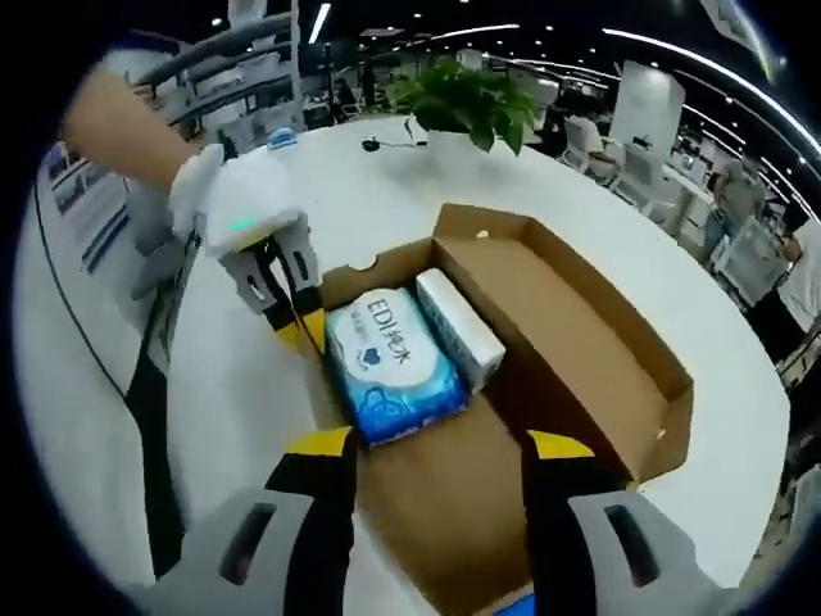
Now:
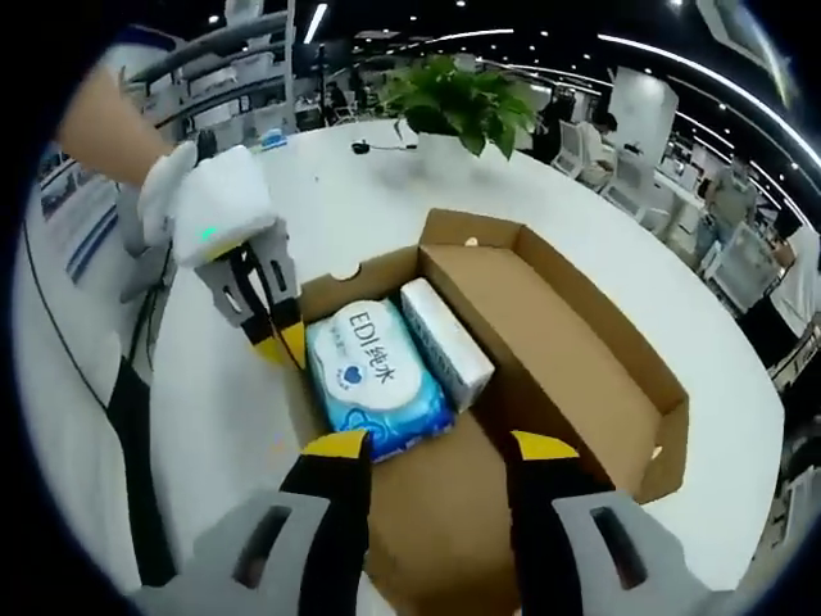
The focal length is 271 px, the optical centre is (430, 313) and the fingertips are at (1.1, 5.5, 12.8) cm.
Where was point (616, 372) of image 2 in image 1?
[623, 357]
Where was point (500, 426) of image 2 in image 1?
[513, 405]
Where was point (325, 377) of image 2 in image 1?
[345, 359]
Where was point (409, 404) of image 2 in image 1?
[426, 383]
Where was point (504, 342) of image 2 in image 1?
[515, 325]
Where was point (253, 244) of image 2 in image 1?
[277, 237]
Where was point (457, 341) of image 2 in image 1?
[470, 325]
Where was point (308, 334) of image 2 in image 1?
[328, 320]
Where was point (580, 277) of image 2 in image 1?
[588, 268]
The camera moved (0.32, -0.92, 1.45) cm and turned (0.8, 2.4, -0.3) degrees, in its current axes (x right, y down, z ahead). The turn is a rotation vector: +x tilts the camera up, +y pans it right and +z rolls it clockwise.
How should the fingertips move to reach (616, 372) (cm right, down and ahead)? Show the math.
Match in image 1: (623, 357)
Lens distortion: too large to triangulate
Depth ≈ 22.3 cm
Right of the camera ≈ 18.9 cm
Down from the camera ≈ 6.0 cm
From the fingertips = (right, down, depth) − fingertips = (18.9, 6.0, 22.3) − (1.1, 5.5, 12.8) = (17.8, 0.5, 9.5) cm
Would closing now pinch that exact spot? no
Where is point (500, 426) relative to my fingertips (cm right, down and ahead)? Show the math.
Match in image 1: (513, 405)
Lens distortion: too large to triangulate
Depth ≈ 21.7 cm
Right of the camera ≈ 6.2 cm
Down from the camera ≈ 9.9 cm
From the fingertips = (right, down, depth) − fingertips = (6.2, 9.9, 21.7) − (1.1, 5.5, 12.8) = (5.1, 4.4, 8.9) cm
Would closing now pinch that exact spot? no
